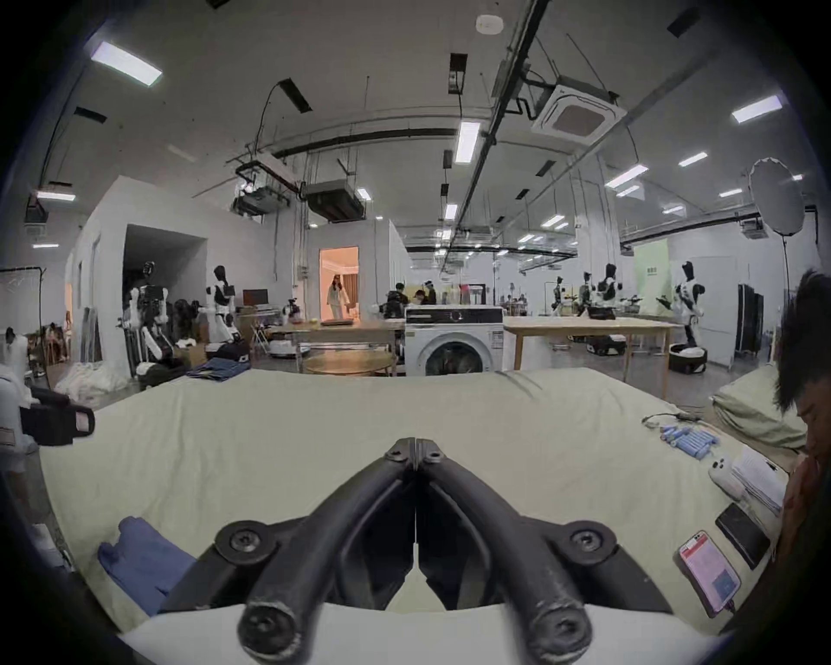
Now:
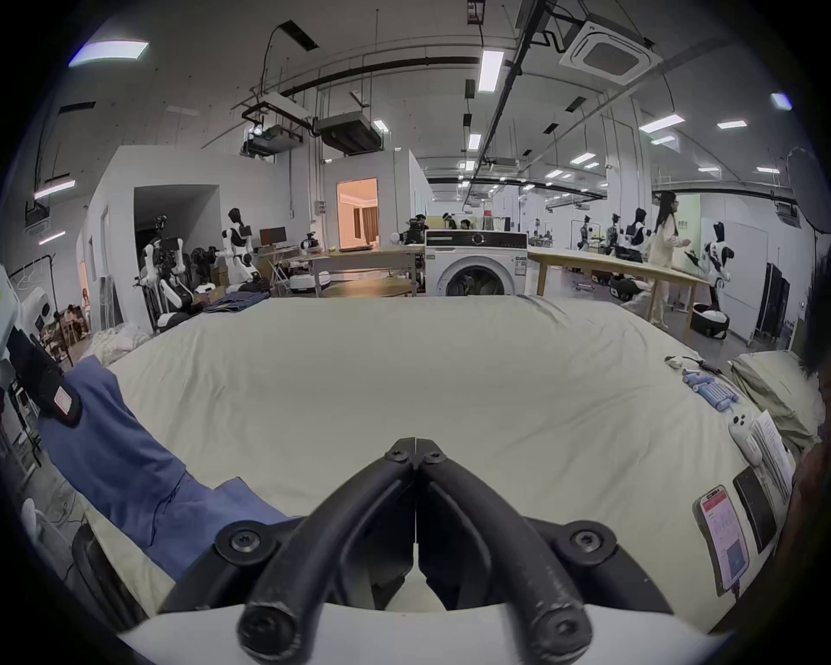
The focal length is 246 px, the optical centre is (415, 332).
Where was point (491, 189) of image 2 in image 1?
[466, 256]
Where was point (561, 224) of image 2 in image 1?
[534, 287]
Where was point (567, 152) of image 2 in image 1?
[538, 215]
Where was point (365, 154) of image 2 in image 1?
[348, 223]
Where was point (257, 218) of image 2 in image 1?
[241, 278]
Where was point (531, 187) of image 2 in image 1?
[505, 252]
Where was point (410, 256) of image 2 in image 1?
[390, 332]
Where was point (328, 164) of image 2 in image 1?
[313, 229]
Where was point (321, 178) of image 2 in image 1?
[305, 243]
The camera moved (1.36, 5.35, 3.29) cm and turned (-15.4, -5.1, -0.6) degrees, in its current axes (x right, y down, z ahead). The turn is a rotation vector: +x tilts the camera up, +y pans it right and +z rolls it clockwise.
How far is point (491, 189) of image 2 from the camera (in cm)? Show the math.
In image 1: (466, 256)
Lens distortion: too large to triangulate
Depth ≈ 674.5 cm
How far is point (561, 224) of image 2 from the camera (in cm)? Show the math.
In image 1: (534, 287)
Lens distortion: too large to triangulate
Depth ≈ 610.7 cm
